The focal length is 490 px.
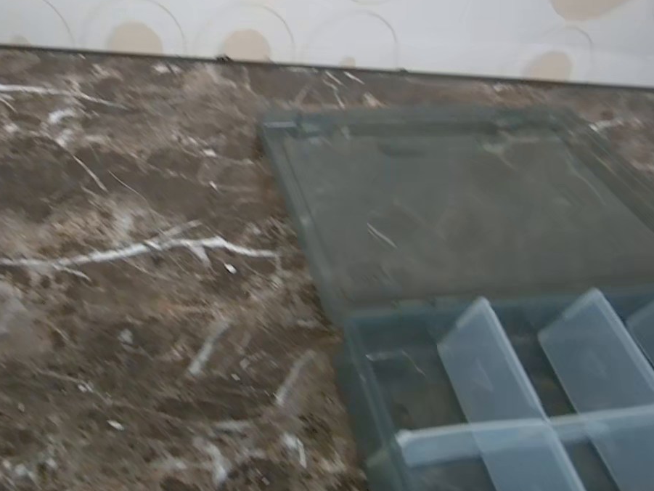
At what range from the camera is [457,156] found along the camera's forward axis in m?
0.462

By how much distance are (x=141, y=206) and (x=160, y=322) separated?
9.0cm

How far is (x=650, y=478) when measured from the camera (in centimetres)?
30.2

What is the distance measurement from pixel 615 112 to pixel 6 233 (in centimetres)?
57.8

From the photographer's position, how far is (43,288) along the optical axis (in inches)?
10.87

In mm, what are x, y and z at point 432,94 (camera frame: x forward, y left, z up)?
(512, -95, 137)

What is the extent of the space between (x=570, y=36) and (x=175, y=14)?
41.3 cm

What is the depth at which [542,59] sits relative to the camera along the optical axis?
598 mm

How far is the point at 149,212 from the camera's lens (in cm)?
33.5

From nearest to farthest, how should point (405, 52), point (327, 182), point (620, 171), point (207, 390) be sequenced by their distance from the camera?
point (207, 390), point (327, 182), point (620, 171), point (405, 52)

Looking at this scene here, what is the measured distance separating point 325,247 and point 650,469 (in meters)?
0.205

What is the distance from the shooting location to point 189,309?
0.987ft

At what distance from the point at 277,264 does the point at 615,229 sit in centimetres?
28.3

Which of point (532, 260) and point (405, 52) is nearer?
point (532, 260)

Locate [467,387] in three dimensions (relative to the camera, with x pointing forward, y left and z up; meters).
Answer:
(0.310, -0.076, -0.076)

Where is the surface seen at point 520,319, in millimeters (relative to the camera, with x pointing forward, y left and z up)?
(335, -112, -42)

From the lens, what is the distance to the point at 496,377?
0.942 ft

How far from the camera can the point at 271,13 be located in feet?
1.571

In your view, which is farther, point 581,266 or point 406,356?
point 581,266

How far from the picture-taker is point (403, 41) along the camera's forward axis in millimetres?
541

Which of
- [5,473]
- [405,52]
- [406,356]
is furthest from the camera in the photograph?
[405,52]

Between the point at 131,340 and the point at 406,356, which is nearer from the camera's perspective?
the point at 131,340

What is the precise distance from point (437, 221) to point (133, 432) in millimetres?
267
